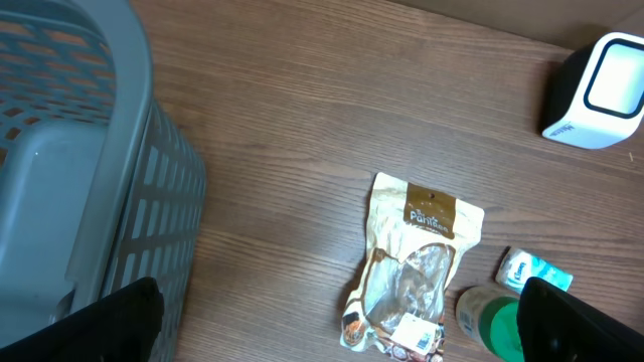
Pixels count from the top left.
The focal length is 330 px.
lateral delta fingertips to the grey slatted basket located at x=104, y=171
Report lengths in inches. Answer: That's 4.1 inches to the left.
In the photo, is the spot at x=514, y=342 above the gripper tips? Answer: No.
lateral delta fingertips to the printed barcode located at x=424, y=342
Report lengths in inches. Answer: That's 4.7 inches to the right.
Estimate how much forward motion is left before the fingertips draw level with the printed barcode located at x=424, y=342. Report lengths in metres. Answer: 0.193 metres forward.
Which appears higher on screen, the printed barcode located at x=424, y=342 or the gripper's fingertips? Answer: The gripper's fingertips are higher in the shot.
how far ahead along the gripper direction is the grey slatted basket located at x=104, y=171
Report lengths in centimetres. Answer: Around 7.0 centimetres to go.
